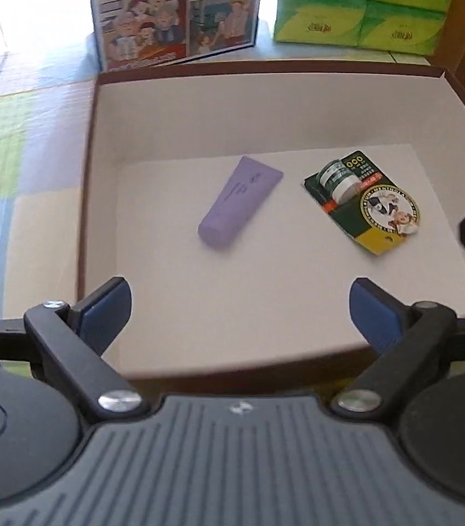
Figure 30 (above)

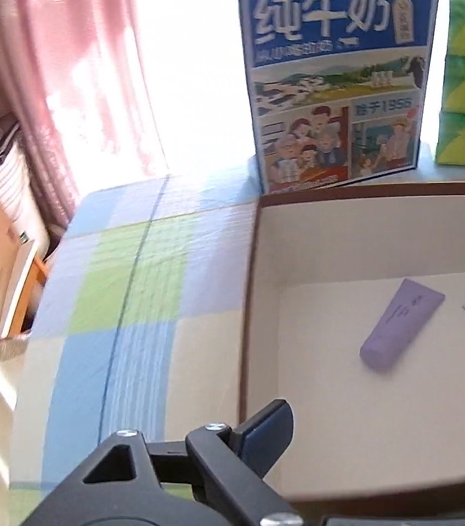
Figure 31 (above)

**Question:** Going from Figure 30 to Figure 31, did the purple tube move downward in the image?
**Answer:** Yes

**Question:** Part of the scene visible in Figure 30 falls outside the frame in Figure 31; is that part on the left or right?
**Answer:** Right

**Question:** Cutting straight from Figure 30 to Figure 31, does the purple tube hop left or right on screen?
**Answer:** Right

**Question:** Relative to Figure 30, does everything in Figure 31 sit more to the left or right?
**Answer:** Right

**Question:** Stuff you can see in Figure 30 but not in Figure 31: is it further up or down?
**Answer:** Down

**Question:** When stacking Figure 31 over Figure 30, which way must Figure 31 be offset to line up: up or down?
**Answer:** Up

